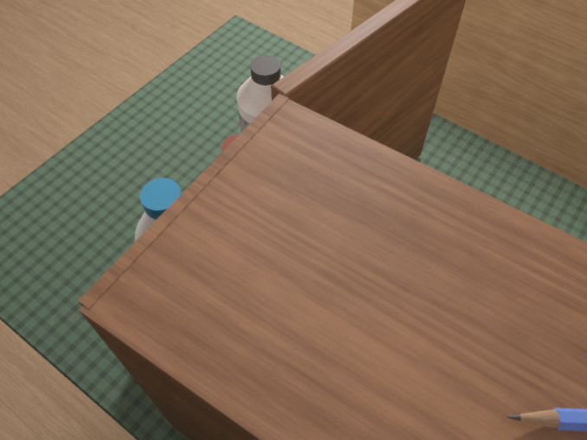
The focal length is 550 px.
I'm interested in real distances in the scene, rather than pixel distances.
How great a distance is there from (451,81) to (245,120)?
0.667 m

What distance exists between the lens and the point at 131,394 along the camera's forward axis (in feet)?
1.637

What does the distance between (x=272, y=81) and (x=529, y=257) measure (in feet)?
1.088

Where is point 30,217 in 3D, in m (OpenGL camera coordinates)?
(-0.289, 0.002, -0.606)

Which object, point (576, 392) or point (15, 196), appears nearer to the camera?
point (576, 392)

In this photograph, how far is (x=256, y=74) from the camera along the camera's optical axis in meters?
0.536

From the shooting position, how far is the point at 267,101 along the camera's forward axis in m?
0.552

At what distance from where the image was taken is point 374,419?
0.244 metres

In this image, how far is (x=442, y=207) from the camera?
30.8cm

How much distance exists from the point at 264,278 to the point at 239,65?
1.708 ft

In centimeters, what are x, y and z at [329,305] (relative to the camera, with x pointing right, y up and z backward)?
(1.8, -4.3, -27.5)

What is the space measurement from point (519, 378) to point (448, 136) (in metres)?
0.459

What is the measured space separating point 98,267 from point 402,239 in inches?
15.02

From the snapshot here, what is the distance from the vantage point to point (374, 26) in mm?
397

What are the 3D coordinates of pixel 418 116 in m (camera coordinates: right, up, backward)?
(0.131, 0.108, -0.565)

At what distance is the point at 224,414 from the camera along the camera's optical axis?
9.70 inches

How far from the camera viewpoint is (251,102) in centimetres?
55.7

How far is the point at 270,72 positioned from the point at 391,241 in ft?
0.969

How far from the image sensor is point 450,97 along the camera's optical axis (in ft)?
3.710
